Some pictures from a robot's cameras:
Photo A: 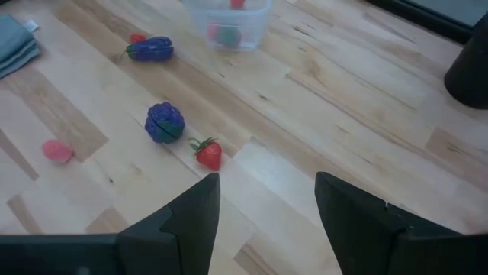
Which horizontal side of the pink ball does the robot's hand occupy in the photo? right
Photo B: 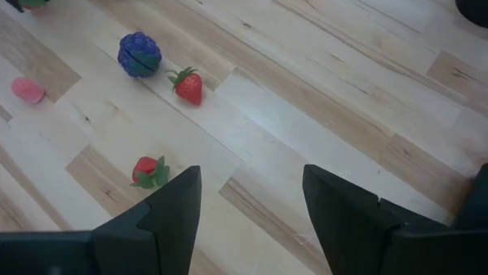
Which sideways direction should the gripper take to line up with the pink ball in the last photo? left
